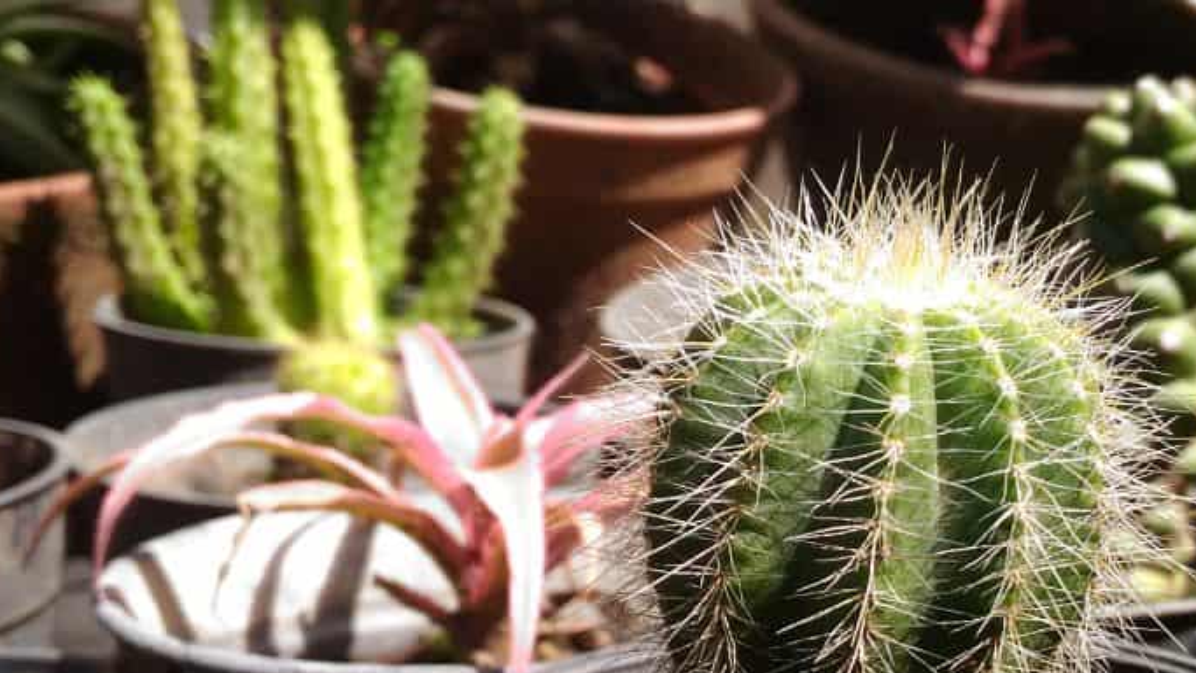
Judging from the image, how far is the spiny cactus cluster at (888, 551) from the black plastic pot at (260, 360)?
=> 25.1 cm
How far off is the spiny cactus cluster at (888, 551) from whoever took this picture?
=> 25.1 cm
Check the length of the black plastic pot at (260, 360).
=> 8.2 cm
